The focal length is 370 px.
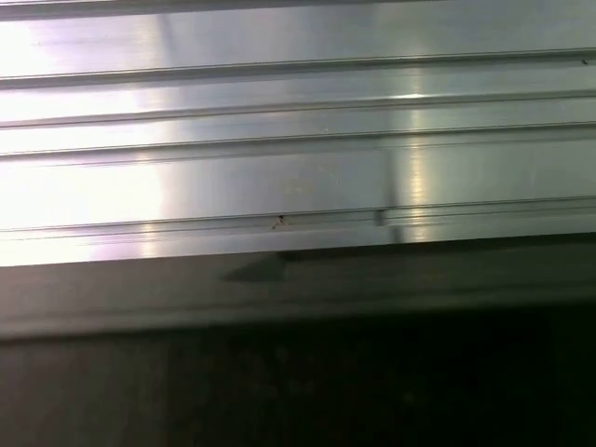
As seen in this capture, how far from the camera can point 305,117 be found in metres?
0.195

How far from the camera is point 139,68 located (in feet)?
0.630

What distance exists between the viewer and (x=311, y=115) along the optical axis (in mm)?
195

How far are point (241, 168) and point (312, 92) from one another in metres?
0.055

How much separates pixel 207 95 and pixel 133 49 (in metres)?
0.045

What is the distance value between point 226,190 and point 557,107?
0.605ft

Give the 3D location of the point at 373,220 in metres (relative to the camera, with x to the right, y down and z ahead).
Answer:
(0.043, -0.004, 0.208)

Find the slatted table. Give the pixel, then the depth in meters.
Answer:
(298, 168), 0.200 meters

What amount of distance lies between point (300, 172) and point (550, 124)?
0.139 meters

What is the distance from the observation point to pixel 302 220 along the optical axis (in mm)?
207

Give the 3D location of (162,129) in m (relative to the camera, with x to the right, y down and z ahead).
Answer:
(-0.072, -0.052, 0.194)

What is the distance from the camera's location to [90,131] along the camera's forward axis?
19.3cm

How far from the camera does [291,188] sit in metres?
0.202

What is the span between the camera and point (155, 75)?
193mm

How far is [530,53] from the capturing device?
195 millimetres
